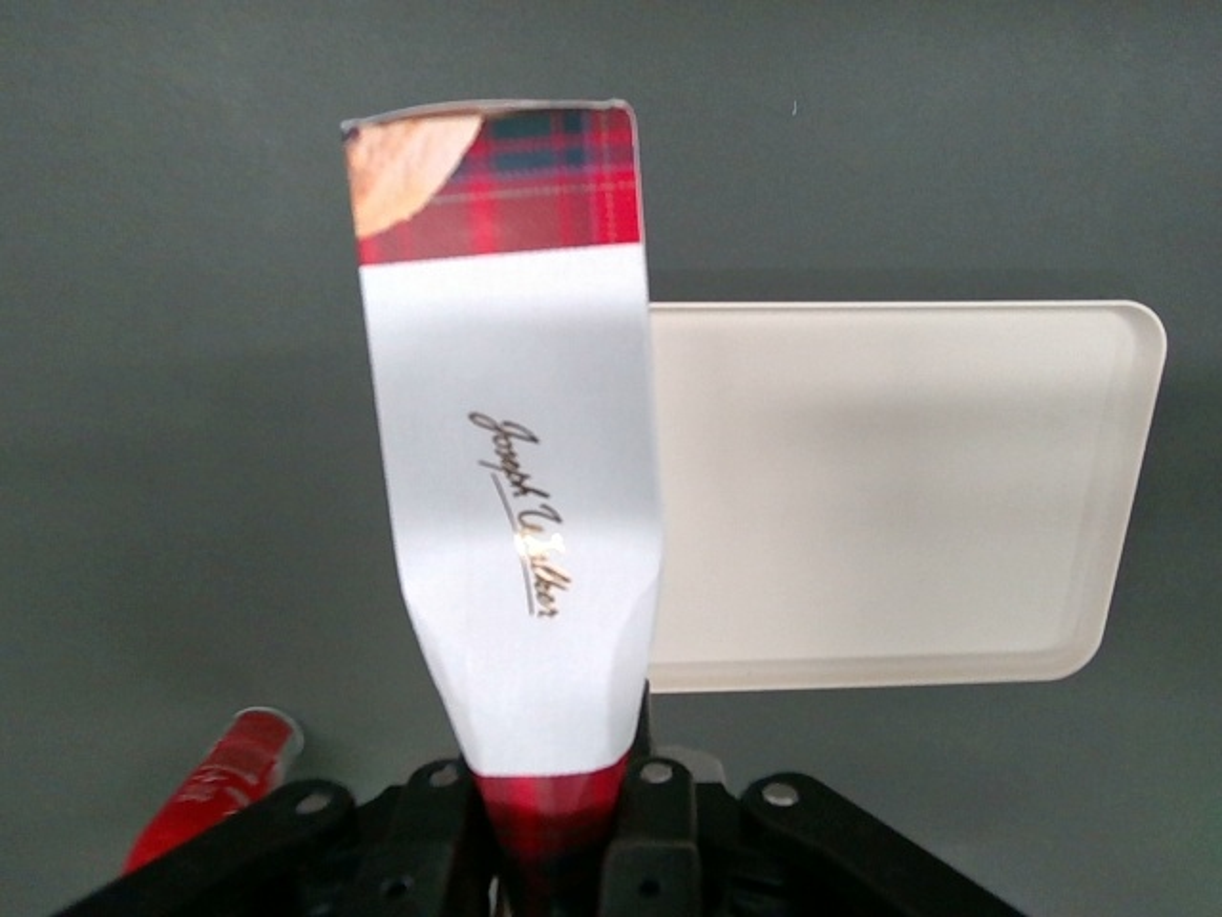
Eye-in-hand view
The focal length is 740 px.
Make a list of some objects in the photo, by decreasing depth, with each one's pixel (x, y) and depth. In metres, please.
1. white rectangular tray: [898, 491]; 0.489 m
2. red can: [258, 747]; 0.481 m

